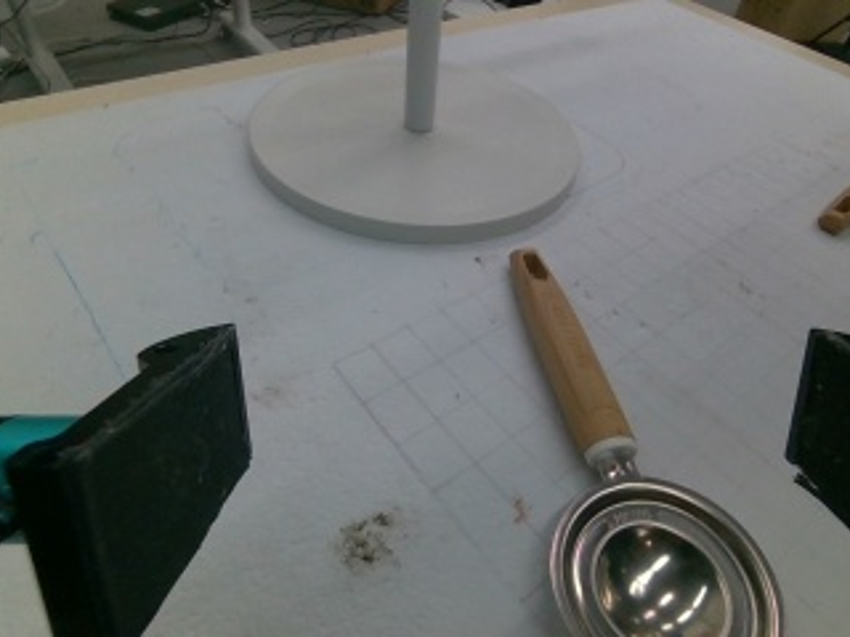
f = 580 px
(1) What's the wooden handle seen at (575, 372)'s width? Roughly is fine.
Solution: 0.02 meters
